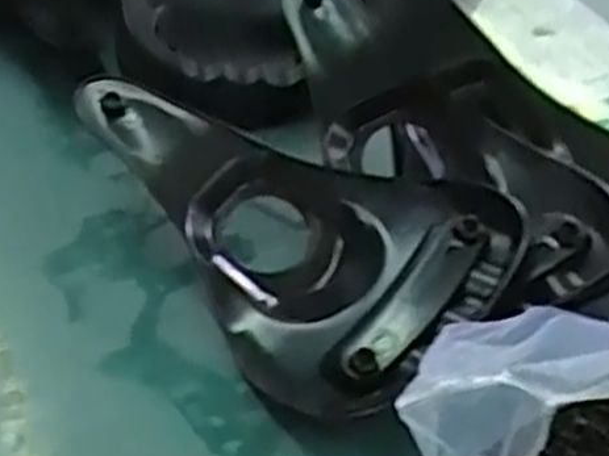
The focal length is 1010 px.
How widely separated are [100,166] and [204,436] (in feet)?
0.470

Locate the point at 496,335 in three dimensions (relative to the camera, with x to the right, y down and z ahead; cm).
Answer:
(5.4, 3.0, 28.7)

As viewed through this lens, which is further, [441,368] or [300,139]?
[300,139]

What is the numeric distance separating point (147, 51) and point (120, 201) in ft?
0.232

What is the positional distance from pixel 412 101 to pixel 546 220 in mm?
80

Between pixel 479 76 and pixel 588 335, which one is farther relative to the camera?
pixel 479 76

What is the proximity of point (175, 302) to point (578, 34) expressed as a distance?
0.263 metres

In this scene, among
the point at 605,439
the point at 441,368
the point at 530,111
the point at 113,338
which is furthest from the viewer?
the point at 530,111

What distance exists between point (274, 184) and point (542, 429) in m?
0.160

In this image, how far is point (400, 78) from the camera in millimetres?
416

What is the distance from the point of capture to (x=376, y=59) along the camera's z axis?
421 millimetres

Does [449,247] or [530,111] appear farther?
[530,111]

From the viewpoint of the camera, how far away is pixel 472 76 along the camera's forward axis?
414 millimetres

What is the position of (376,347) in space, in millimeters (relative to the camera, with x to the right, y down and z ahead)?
(24, 40, 340)

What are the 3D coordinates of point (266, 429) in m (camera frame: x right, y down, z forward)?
(-0.013, 0.068, 0.349)

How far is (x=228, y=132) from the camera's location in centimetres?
38.7

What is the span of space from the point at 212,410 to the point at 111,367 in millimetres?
42

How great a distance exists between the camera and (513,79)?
418 mm

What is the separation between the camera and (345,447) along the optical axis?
33.9 cm

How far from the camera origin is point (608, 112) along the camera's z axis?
1.575ft

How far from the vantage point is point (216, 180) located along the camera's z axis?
0.390 meters

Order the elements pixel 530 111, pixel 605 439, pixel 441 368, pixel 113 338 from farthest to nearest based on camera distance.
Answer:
1. pixel 530 111
2. pixel 113 338
3. pixel 605 439
4. pixel 441 368

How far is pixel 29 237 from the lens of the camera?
1.364ft
